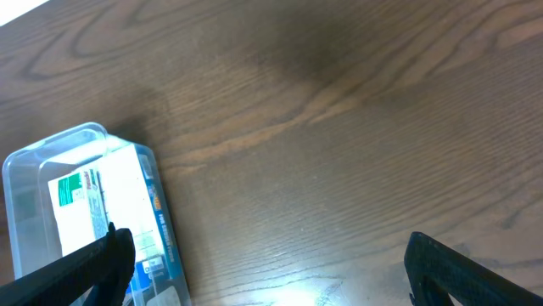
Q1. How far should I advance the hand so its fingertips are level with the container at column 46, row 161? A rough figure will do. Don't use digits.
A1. Two hundred fourteen millimetres

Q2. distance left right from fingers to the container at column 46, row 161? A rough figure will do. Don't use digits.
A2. Two hundred sixty-four millimetres left

